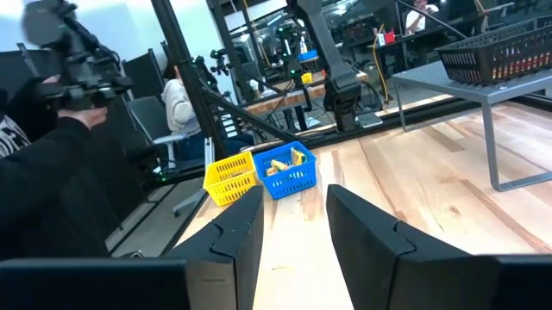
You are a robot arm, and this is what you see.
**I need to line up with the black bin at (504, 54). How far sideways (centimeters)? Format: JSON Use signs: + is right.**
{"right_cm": 27.3}

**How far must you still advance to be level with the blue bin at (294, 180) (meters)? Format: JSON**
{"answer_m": 0.392}

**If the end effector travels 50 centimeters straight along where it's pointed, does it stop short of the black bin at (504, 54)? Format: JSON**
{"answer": false}

